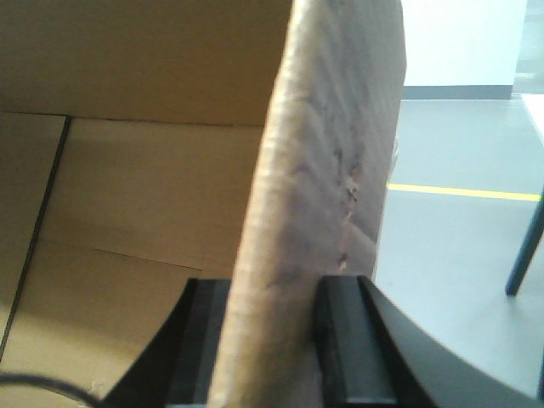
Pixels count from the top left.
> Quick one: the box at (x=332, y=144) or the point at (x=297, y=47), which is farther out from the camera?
box at (x=332, y=144)
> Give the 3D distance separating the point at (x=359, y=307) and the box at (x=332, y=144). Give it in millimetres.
42
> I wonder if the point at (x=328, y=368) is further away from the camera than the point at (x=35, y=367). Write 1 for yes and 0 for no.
0
